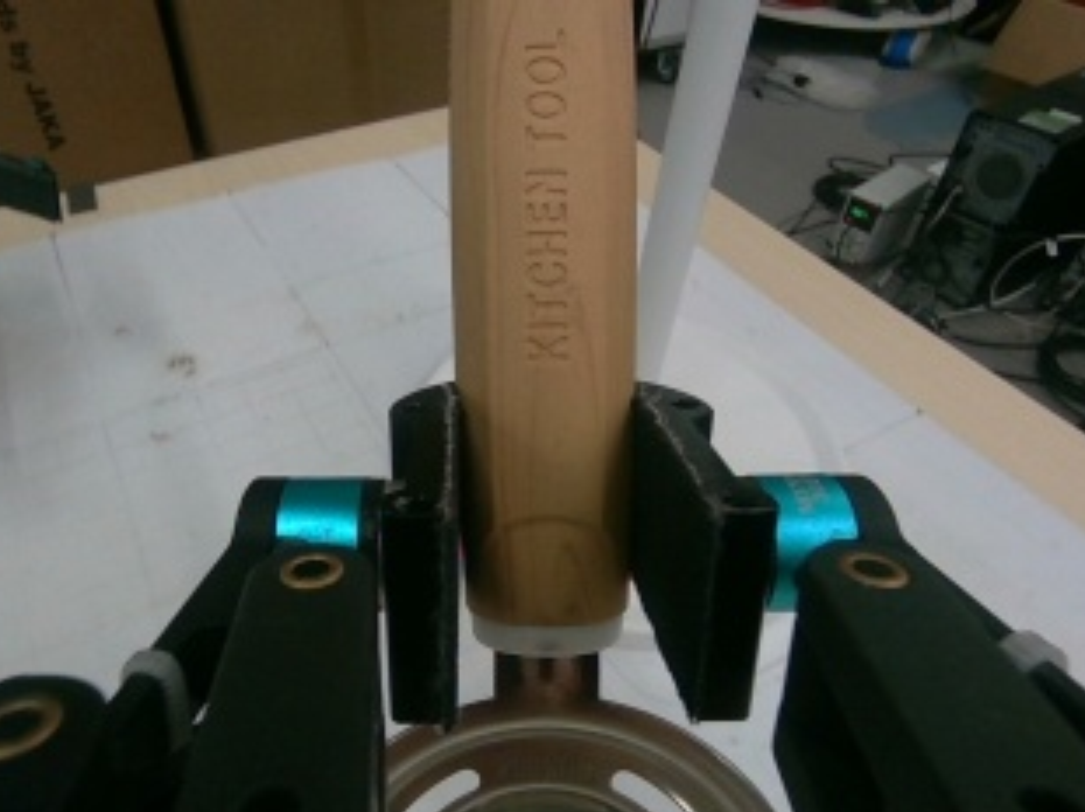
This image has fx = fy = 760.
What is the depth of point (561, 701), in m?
0.093
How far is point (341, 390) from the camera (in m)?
0.410
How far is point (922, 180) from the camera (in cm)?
160.7
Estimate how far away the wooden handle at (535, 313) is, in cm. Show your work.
True span ≈ 2.2 cm
Opposite edges: (456, 313), (631, 313)
Span in pixels = 631 − 456 = 175 px
Distance = focal length × true span ÷ span in pixels = 760 × 2.2 ÷ 175 = 9.6 cm
